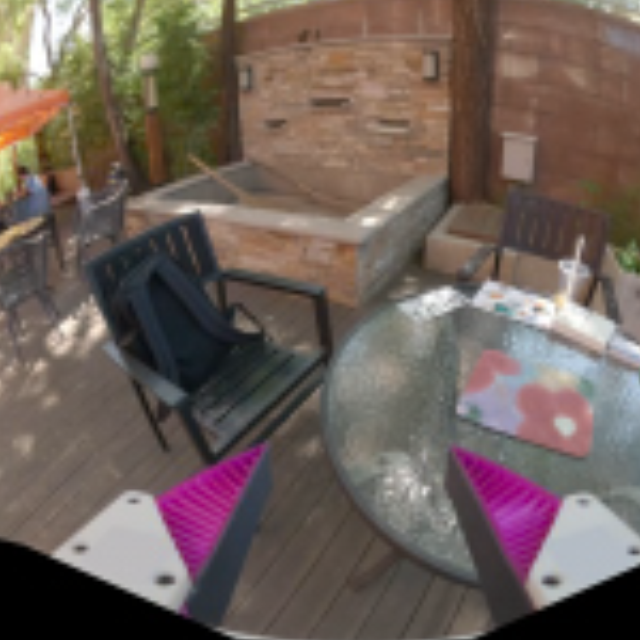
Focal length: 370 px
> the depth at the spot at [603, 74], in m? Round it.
1.98
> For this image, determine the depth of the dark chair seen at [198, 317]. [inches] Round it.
45
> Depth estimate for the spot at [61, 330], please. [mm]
2288
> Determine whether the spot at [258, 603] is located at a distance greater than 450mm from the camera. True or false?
true
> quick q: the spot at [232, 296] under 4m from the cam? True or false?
true
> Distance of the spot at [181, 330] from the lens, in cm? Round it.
113
